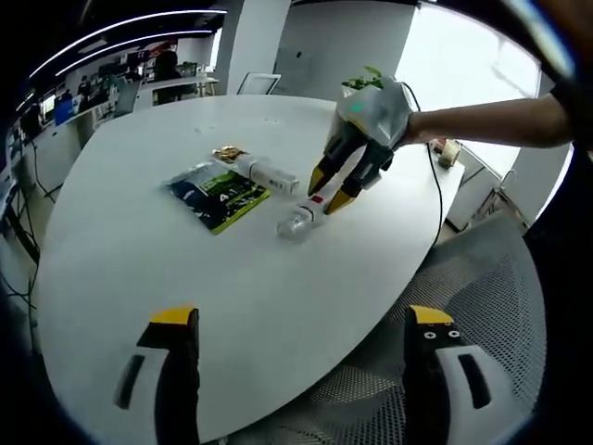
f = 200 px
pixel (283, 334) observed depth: 16.9 cm.
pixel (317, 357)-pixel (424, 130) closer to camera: Pixel (317, 357).
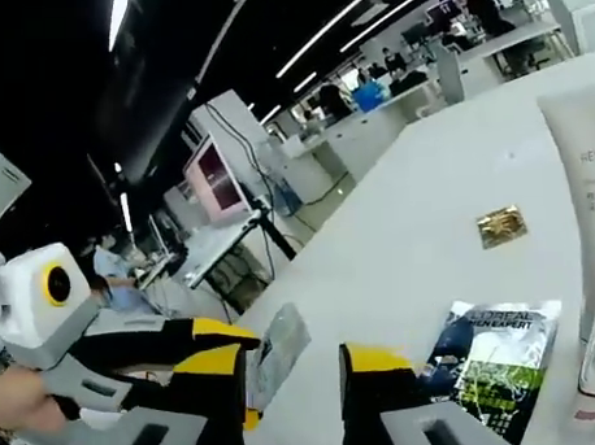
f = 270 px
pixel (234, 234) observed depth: 67.1 cm.
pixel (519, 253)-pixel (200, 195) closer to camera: Pixel (519, 253).
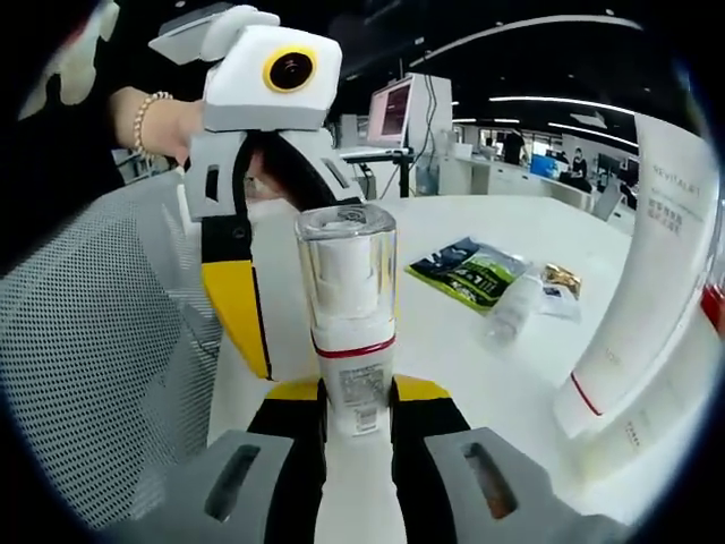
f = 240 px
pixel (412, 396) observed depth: 8.5 cm.
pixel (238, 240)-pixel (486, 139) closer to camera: Pixel (238, 240).
